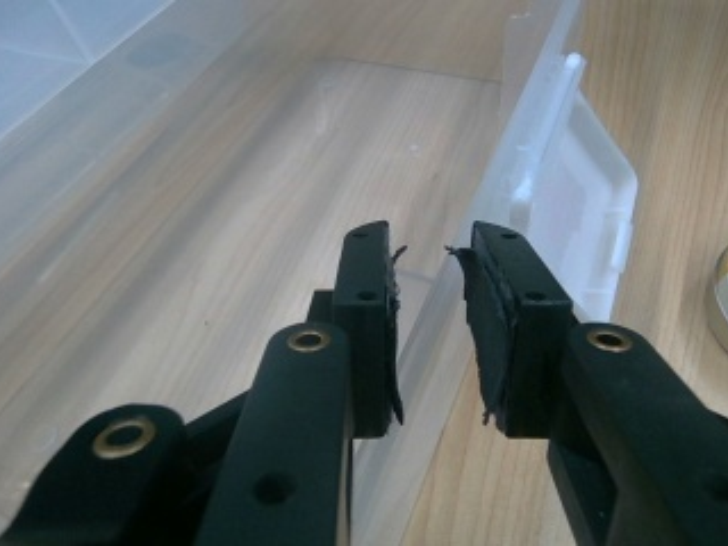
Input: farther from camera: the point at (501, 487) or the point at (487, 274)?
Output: the point at (501, 487)
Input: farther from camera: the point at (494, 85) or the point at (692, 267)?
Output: the point at (494, 85)
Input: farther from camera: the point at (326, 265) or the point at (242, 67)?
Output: the point at (242, 67)
